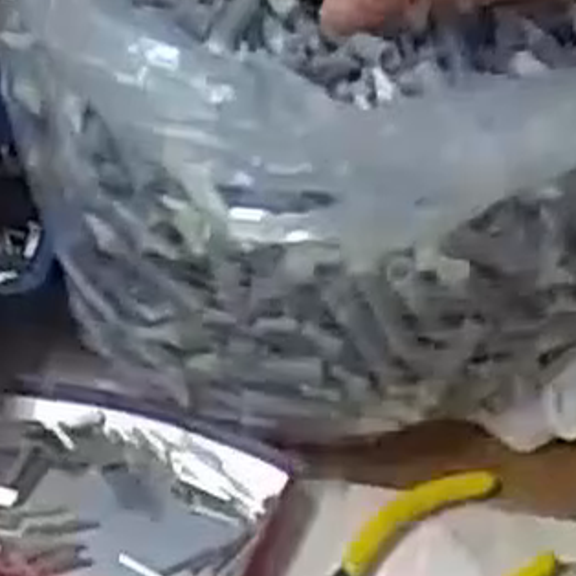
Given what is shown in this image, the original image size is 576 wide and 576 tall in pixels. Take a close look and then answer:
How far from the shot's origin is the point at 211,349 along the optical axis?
47.8cm

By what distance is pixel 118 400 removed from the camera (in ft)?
1.685

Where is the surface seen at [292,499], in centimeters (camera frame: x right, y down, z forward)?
(0.2, 7.1, 49.3)

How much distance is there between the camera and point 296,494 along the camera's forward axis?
1.620 feet

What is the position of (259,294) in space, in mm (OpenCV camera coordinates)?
(-9, 2, 451)

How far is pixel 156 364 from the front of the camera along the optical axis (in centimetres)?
49.4

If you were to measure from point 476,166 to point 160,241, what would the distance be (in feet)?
0.342

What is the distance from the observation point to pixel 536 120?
420mm

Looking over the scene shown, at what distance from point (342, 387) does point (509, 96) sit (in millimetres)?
114

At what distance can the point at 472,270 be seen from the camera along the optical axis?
438 millimetres

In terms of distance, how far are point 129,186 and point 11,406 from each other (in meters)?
0.104

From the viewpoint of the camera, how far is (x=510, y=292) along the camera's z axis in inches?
17.67

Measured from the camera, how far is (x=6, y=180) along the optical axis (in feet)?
1.890

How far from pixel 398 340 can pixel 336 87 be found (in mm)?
93

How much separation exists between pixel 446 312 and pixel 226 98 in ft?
0.336

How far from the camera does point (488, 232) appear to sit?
0.435 m

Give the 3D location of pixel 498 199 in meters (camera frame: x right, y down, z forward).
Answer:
(0.062, -0.026, 0.428)

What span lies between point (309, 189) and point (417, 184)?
1.24 inches
